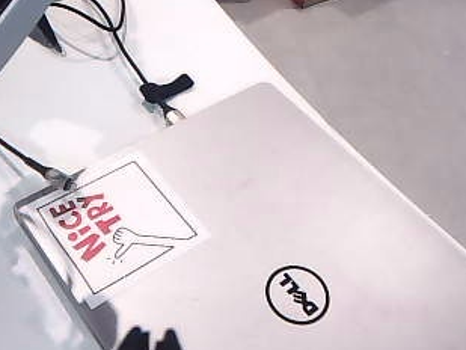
Q1. Determine whether the white sticker is wider than 5.1cm. Write 1 for yes and 0 for no.
A1. 1

Q2. I'd like the distance from the camera to the white sticker. [centimetres] Use a full sentence.
A2. Seen from the camera, the white sticker lies at a depth of 45.5cm.

